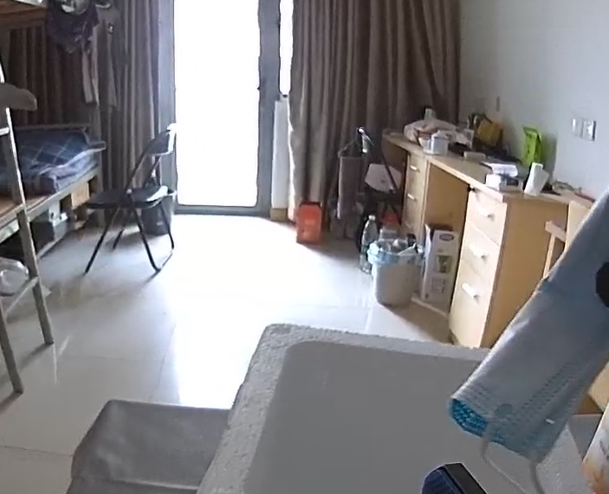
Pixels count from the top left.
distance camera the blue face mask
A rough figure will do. roughly 0.2 m
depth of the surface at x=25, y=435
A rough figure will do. roughly 1.4 m
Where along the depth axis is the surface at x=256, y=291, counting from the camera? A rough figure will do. roughly 2.7 m
